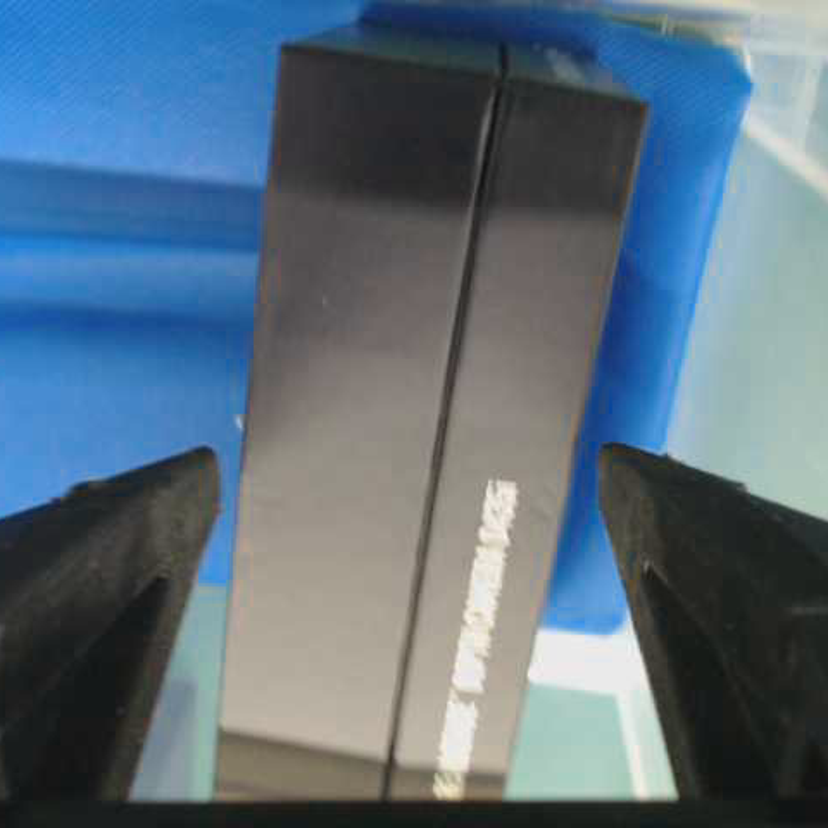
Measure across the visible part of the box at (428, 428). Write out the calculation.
Real size: about 5.1 cm
Edge pixels: (248, 410), (574, 444)
Apparent size = sqrt((574 - 248)^2 + (444 - 410)^2) = 328 px
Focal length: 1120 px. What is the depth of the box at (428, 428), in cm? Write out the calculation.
Depth = focal length * real size / apparent size = 1120 * 5.1 / 328 = 17.4 cm
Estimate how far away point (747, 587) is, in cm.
9.7
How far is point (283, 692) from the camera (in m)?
0.19
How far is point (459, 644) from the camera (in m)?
0.18
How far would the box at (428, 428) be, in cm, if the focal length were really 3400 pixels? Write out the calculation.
Depth = focal length * real size / apparent size = 3400 * 5.1 / 328 = 52.9 cm
